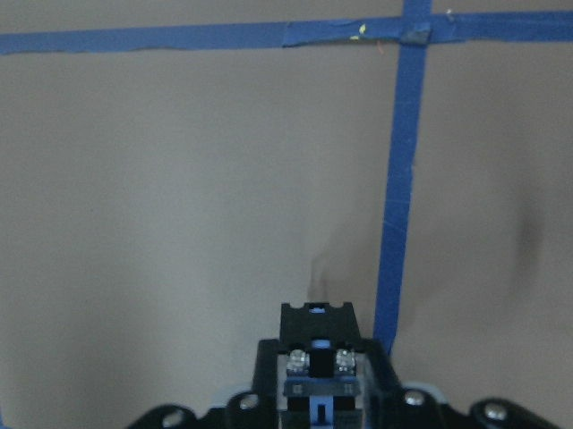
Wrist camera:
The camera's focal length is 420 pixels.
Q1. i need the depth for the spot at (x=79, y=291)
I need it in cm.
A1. Approximately 22.6cm.

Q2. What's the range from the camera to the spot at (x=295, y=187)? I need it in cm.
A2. Approximately 17.8cm.

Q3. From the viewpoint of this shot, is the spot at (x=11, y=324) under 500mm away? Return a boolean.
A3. True

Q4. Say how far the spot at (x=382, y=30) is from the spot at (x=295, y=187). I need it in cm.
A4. Approximately 6.9cm.

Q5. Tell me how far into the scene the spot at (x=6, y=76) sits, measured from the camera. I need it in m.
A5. Approximately 0.207m.

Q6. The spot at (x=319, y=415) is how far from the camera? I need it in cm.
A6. Approximately 13.7cm.

